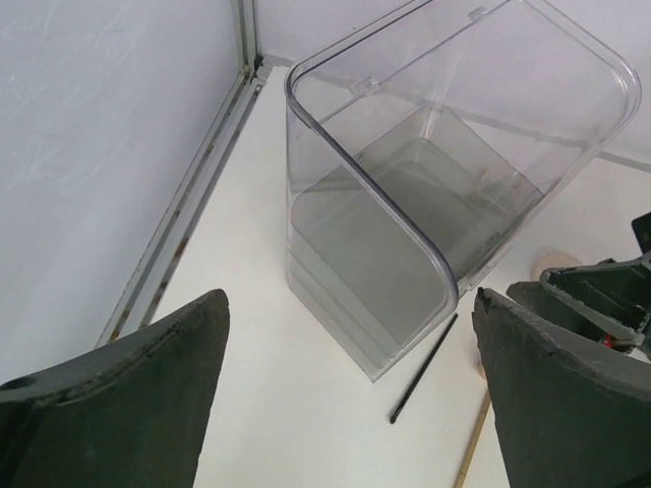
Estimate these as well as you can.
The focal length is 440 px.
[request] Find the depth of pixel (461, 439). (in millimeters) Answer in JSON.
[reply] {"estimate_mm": 497}
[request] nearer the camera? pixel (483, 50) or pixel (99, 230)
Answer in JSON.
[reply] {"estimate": "pixel (483, 50)"}
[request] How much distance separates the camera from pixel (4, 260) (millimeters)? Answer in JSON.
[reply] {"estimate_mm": 381}
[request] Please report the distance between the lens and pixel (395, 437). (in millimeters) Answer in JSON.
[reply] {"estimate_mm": 495}
